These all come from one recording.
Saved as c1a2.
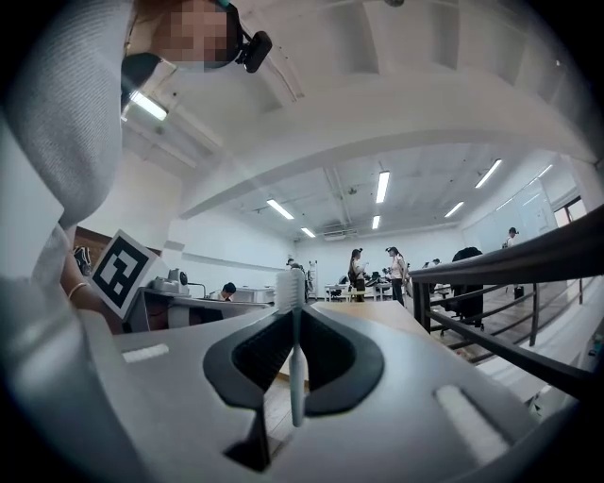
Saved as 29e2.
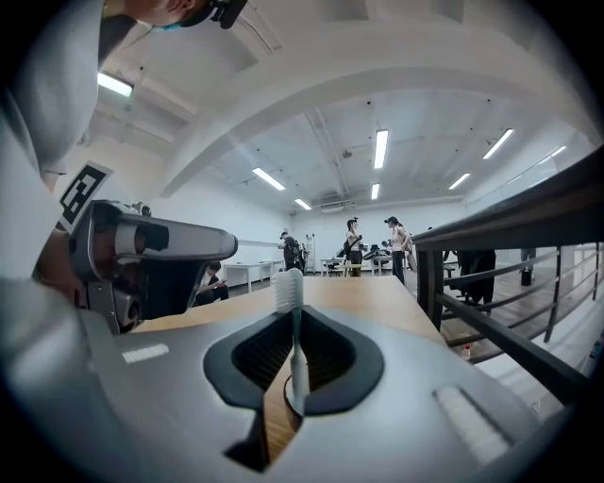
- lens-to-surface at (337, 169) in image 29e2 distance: 3.67 m.
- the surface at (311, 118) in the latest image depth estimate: 2.04 m.
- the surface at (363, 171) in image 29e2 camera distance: 3.81 m.
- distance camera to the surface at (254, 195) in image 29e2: 4.24 m.
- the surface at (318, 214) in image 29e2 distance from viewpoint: 5.26 m.
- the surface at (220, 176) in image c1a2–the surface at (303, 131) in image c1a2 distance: 1.19 m.
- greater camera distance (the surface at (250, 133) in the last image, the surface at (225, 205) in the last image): The surface at (225, 205) in the last image.
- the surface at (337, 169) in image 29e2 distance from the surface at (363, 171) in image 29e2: 0.83 m.
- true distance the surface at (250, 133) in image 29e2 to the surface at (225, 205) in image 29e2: 2.73 m.
